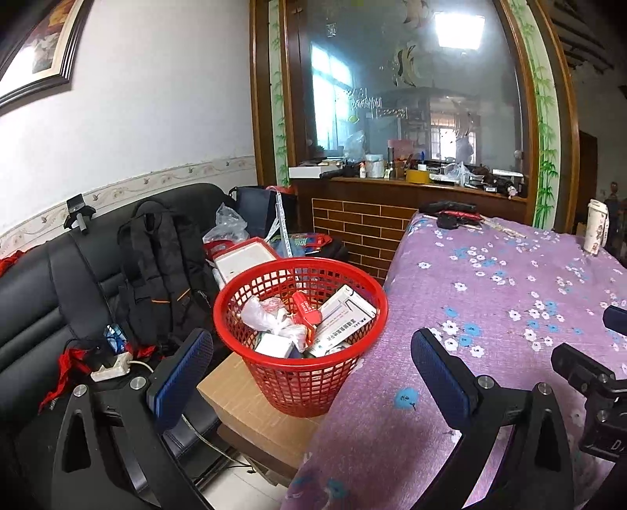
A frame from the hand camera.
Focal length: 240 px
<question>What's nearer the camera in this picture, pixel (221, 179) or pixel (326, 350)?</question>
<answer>pixel (326, 350)</answer>
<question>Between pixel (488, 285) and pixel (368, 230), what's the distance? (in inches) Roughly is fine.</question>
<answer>32 in</answer>
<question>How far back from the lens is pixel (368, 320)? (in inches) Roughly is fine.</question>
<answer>11 in</answer>
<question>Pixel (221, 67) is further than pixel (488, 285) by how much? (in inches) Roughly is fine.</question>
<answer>31 in</answer>
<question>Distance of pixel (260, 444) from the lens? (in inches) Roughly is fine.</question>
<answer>12 in</answer>
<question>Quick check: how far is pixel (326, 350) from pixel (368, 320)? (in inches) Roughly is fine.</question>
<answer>3 in</answer>
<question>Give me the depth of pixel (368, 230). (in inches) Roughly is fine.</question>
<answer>44 in</answer>
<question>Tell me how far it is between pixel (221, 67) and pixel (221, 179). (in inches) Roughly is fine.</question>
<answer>32 in</answer>
